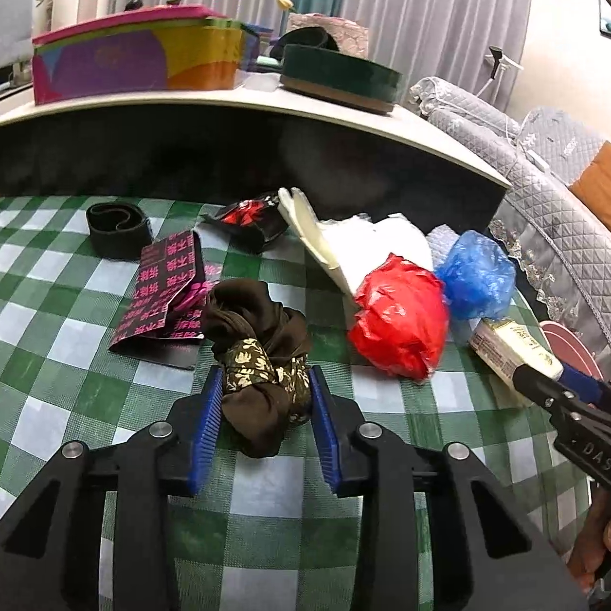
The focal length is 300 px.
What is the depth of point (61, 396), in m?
0.126
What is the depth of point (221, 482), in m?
0.115
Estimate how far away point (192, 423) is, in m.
0.079
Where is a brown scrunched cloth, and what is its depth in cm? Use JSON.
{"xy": [260, 340], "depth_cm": 11.2}
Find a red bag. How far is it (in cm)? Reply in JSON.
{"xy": [401, 327], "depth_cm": 14.6}
